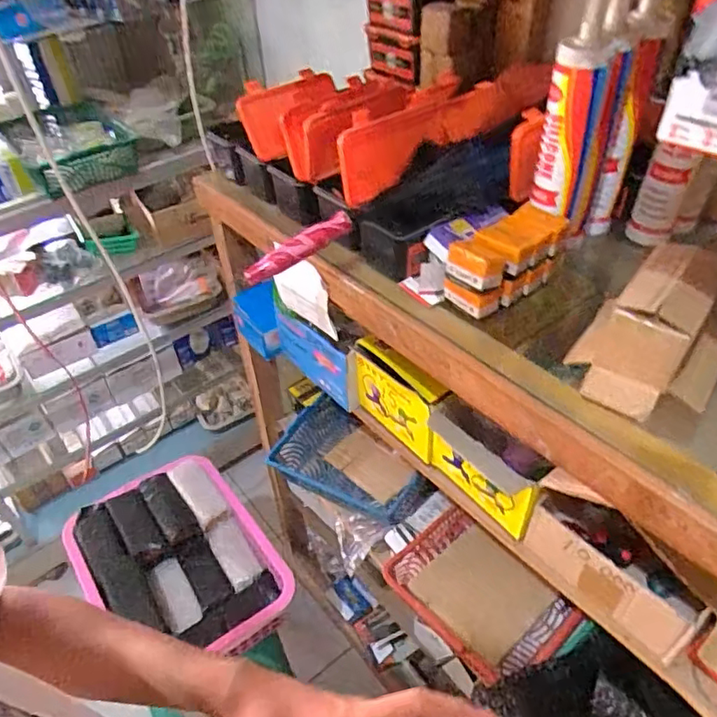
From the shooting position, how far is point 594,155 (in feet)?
1.910

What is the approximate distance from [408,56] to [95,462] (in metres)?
1.363

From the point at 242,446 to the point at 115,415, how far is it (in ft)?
1.278

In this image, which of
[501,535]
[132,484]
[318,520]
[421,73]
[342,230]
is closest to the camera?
[342,230]

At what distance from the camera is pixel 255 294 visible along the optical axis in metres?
0.927

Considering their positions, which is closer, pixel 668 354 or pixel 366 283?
pixel 668 354

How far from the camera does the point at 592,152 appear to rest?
22.61 inches

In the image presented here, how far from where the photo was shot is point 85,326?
4.537ft

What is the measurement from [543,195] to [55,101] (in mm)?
1120

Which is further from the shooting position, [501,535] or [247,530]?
[247,530]

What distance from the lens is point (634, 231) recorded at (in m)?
0.673

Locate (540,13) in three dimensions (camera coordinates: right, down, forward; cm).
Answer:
(23.8, -45.1, 77.0)

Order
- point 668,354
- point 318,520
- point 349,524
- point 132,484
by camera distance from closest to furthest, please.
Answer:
point 668,354 → point 349,524 → point 132,484 → point 318,520

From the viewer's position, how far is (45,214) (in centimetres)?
108.6

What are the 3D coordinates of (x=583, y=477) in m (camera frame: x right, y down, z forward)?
(0.189, 0.101, 0.476)

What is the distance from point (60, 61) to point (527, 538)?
1.226 m

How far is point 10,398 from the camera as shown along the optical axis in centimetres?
132.4

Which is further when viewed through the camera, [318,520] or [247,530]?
[318,520]

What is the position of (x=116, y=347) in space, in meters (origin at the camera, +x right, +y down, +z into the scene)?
(-0.626, -0.026, 1.428)

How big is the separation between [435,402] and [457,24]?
0.539 meters

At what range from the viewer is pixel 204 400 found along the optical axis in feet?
5.665

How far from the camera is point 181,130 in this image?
1204mm

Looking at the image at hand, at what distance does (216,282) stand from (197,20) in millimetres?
596
